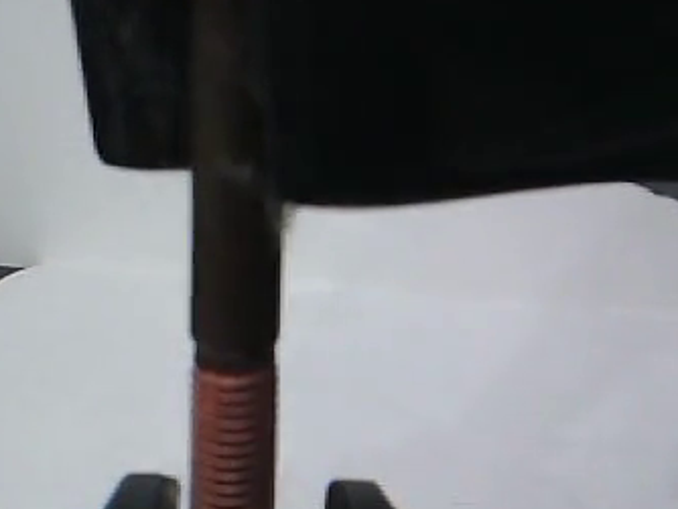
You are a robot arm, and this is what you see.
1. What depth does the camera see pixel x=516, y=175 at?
9.6 cm
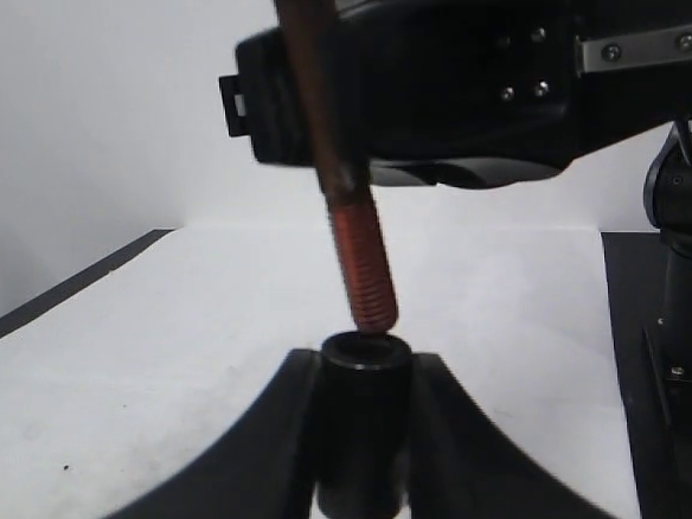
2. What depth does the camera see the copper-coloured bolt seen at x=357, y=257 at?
11.0 cm
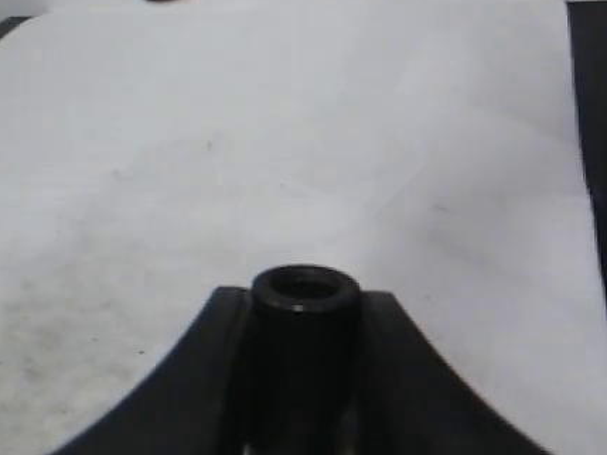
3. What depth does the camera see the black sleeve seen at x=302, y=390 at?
11.0 cm
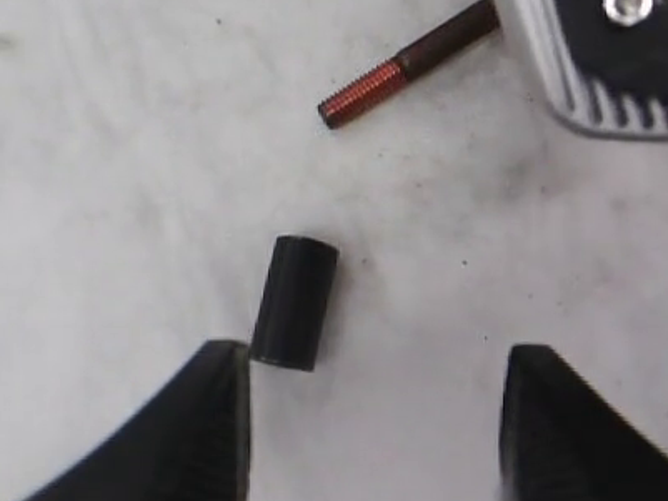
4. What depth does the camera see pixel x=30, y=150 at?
24.0 cm
